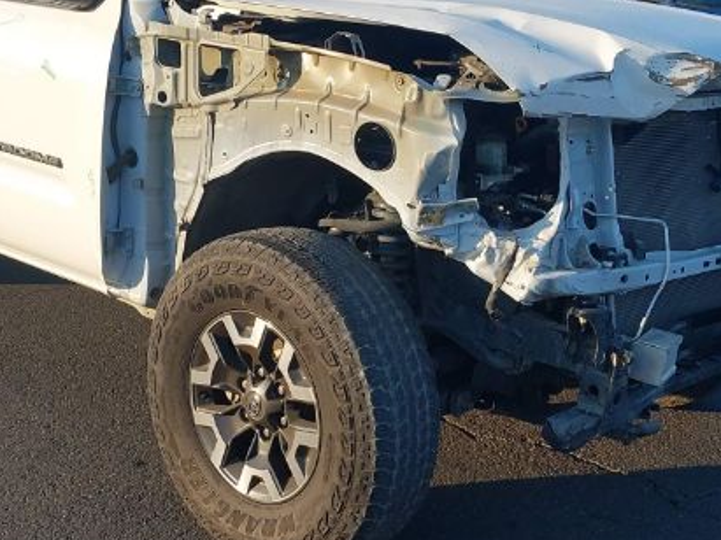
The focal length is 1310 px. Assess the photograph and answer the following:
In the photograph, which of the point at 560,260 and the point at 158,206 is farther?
the point at 158,206

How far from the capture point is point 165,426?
3.80 meters

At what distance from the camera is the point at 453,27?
10.8 ft

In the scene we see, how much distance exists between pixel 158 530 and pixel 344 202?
1.11 m

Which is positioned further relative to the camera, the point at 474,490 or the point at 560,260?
the point at 474,490

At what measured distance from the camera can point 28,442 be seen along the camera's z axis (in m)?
4.42

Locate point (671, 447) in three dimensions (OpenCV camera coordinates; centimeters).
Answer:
(107, 62, 463)

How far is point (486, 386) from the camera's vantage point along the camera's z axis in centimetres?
388

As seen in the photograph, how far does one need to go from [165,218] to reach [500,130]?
118 cm

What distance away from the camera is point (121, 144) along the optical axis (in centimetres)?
404

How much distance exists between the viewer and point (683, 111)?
11.9 feet

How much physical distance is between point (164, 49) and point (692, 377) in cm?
182

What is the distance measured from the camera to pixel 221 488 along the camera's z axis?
3.67 m

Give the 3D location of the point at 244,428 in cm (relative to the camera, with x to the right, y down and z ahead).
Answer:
(-32, 44, 366)

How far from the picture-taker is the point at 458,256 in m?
3.27

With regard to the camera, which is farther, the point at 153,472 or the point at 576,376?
the point at 153,472

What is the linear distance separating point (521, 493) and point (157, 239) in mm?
1402

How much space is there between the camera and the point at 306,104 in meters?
3.52

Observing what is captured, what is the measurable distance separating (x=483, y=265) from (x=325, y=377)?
49cm

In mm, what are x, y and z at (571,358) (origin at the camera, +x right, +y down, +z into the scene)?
(546, 230, 3456)

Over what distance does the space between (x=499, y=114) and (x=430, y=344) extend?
0.79 metres
